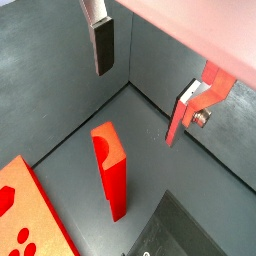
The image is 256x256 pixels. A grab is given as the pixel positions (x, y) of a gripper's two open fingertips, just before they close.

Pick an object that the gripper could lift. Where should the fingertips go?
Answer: [[91, 170], [126, 149]]

